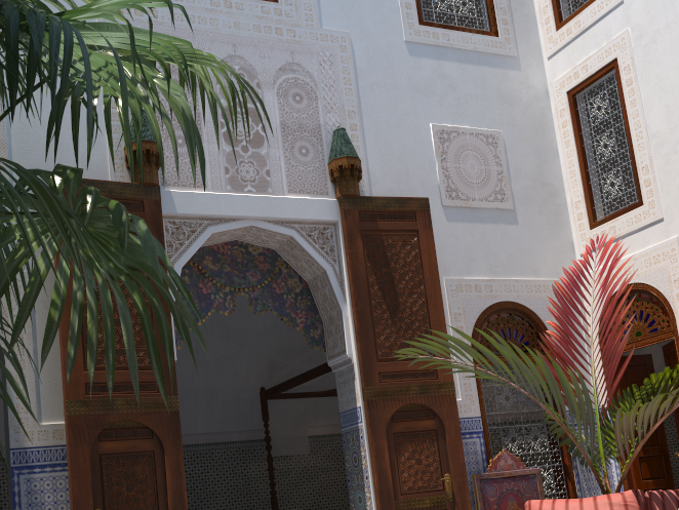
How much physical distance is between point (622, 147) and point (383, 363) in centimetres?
489

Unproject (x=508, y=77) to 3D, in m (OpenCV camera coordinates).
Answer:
(1.14, -1.19, 6.30)

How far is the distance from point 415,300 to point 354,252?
459 millimetres

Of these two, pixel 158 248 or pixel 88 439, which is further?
pixel 88 439

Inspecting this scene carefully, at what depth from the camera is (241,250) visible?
530 centimetres

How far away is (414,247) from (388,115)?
2.96 ft

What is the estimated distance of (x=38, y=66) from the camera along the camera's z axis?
7.84 ft

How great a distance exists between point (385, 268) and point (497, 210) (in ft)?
3.45

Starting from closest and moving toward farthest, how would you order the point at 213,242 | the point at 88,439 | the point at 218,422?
the point at 88,439
the point at 213,242
the point at 218,422

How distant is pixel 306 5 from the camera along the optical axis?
5.70 m

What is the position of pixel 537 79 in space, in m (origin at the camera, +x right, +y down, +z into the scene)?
(1.36, -1.19, 6.42)

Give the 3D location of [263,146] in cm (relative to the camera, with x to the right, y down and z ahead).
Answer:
(-44, -62, 526)

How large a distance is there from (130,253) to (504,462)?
282cm

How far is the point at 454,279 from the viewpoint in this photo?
5.59 m

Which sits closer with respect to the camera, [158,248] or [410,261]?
[158,248]

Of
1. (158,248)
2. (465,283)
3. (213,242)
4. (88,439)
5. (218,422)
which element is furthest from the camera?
(218,422)

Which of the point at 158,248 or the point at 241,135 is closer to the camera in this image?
the point at 158,248

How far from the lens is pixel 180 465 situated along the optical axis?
440cm

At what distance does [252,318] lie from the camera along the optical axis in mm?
7951

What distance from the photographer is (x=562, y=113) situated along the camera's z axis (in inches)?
248

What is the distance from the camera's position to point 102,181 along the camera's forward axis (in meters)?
4.65

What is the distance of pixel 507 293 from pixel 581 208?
84 centimetres

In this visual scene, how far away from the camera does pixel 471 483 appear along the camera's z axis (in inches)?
205
